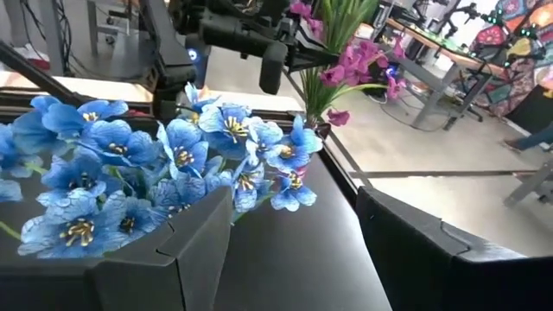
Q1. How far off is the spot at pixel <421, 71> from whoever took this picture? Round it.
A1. 120 in

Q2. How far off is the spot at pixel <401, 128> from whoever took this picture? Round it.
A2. 119 in

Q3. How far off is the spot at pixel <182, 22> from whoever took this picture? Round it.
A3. 17 in

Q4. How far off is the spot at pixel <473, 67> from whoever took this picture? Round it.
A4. 109 in

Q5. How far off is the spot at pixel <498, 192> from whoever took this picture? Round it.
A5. 99 in

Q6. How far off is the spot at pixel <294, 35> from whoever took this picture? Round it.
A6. 15 in

